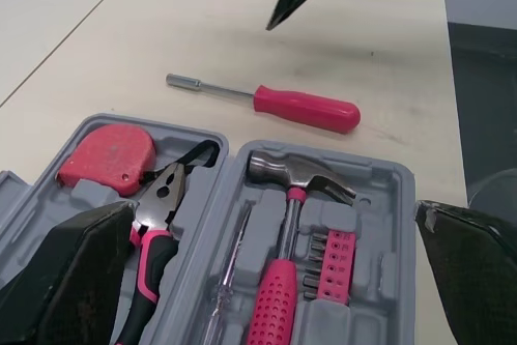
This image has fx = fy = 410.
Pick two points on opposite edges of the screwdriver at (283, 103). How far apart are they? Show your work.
True size ~ 17.0 cm
Edges: (167, 76), (359, 121)
Size in the image = sqrt((359 - 167)**2 + (121 - 76)**2) = 197 px
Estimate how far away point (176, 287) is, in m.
0.225
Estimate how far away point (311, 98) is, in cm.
32.4
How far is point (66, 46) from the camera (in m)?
0.417
